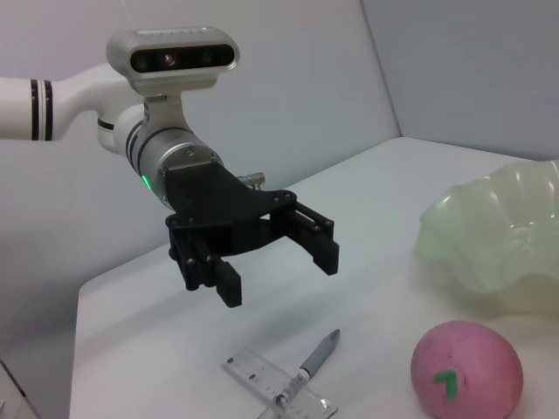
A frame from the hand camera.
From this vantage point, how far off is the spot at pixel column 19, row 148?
78.8 centimetres
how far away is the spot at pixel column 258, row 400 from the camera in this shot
43.3 centimetres
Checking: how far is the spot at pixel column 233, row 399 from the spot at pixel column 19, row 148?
54.9 centimetres
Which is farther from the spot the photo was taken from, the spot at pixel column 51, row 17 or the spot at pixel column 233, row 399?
The spot at pixel column 51, row 17
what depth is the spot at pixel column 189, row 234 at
33.3 centimetres
